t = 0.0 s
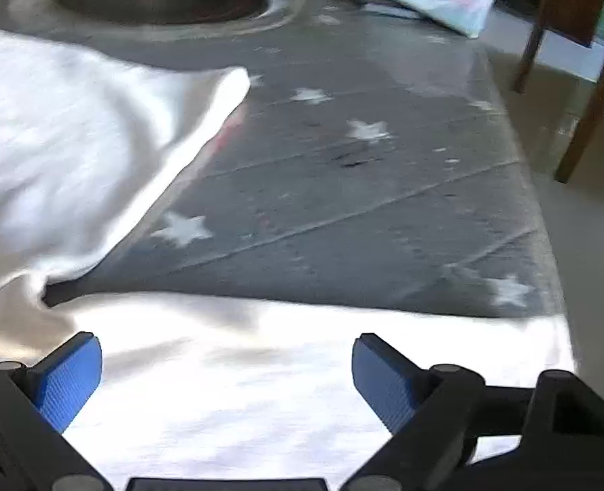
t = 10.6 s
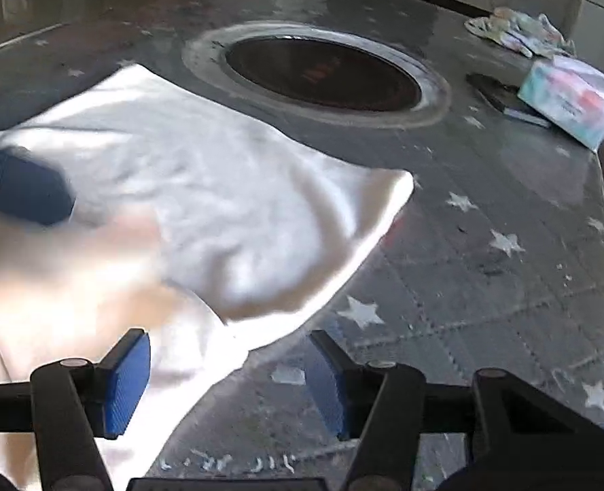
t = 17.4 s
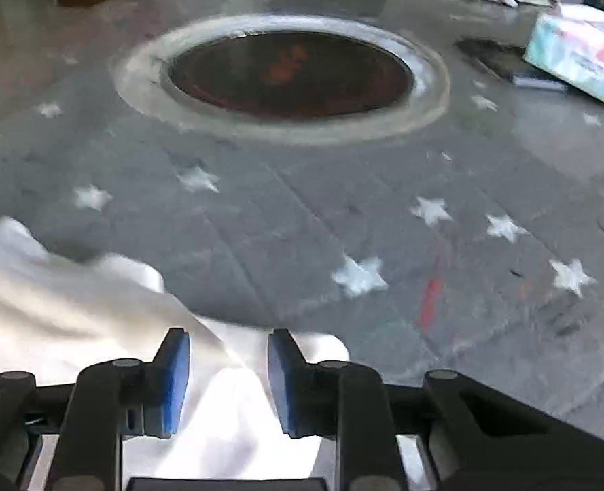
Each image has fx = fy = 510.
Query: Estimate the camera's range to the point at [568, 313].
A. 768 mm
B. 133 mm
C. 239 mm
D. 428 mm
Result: C.
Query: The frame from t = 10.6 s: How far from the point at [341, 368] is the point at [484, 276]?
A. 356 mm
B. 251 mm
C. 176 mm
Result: B.
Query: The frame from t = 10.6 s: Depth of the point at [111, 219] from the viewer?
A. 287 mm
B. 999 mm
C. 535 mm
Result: A.
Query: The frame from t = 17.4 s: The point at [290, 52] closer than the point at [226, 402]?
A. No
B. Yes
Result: A.
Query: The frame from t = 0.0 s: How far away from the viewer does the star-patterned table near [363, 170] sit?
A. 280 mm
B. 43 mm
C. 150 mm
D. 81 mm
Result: A.
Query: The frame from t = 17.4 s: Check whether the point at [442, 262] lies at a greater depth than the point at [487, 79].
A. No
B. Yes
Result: A.
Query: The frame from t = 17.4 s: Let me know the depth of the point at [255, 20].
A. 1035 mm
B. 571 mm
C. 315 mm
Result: B.
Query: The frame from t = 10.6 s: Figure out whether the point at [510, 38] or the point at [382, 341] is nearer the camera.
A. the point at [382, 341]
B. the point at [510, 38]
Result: A.
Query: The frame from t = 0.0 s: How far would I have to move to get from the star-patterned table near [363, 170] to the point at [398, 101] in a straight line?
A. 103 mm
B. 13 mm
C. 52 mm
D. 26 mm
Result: A.
